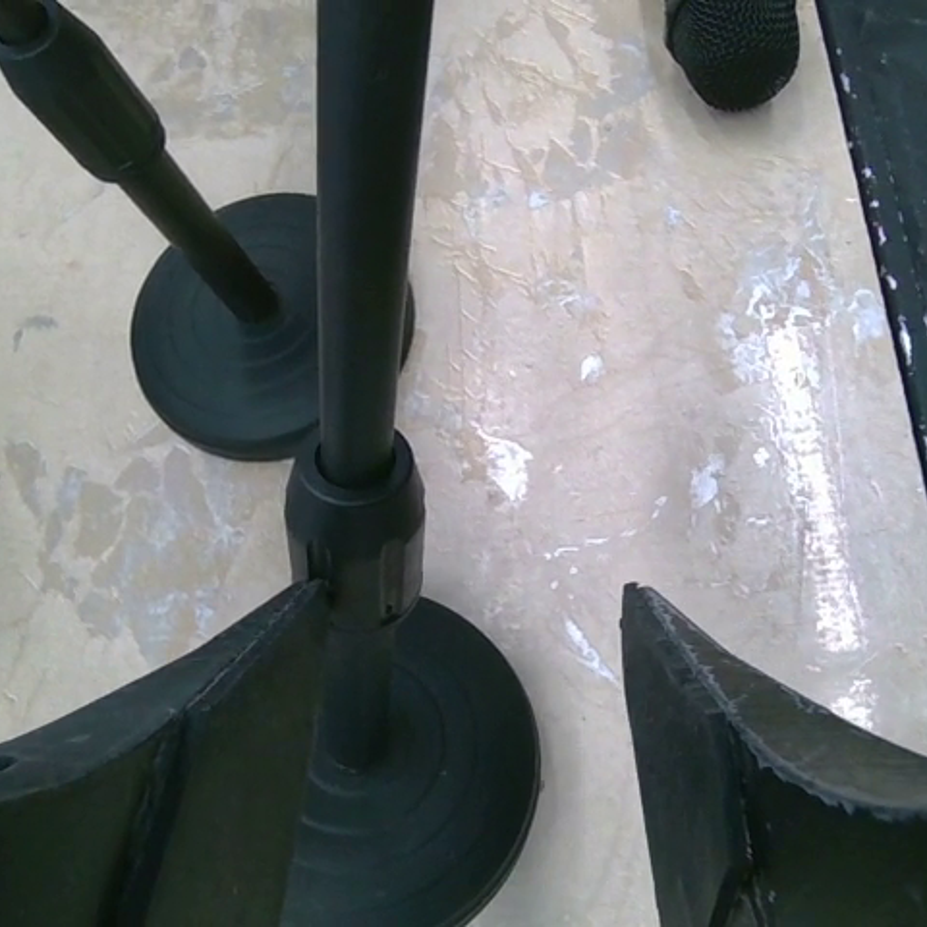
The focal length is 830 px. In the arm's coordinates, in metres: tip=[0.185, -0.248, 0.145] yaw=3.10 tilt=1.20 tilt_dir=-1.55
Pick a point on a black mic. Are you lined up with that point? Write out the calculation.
Black mic: at (759, 49)
Spot straight below the gripper: (558, 682)
Error right in the picture ~ 0.082 m
Error up in the picture ~ 0.222 m
Picture right, in the arm's axes = (cos(yaw), sin(yaw)) = (cos(3.10), sin(3.10)) = (-0.999, 0.042)
Picture up, in the arm's axes = (-sin(yaw), cos(yaw)) = (-0.042, -0.999)
Move = error right * picture right + error up * picture up = 0.082 * (-0.999, 0.042) + 0.222 * (-0.042, -0.999) = (-0.091, -0.218) m
Target = tip + move = (0.185, -0.248) + (-0.091, -0.218) = (0.094, -0.466) m
Length of the move = sqrt((-0.091)**2 + (-0.218)**2) = 0.236 m
Lined up (within 0.02 m)? 0.236 >= 0.02, so no
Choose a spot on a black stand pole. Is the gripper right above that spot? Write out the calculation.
Black stand pole: at (224, 323)
Spot straight below the gripper: (558, 682)
Error right in the picture ~ -0.120 m
Error up in the picture ~ 0.129 m
Picture right, in the arm's axes = (cos(yaw), sin(yaw)) = (cos(3.10), sin(3.10)) = (-0.999, 0.042)
Picture up, in the arm's axes = (-sin(yaw), cos(yaw)) = (-0.042, -0.999)
Move = error right * picture right + error up * picture up = -0.120 * (-0.999, 0.042) + 0.129 * (-0.042, -0.999) = (0.114, -0.134) m
Target = tip + move = (0.185, -0.248) + (0.114, -0.134) = (0.299, -0.382) m
Length of the move = sqrt(0.114**2 + (-0.134)**2) = 0.176 m
Lined up (within 0.02 m)? 0.176 >= 0.02, so no
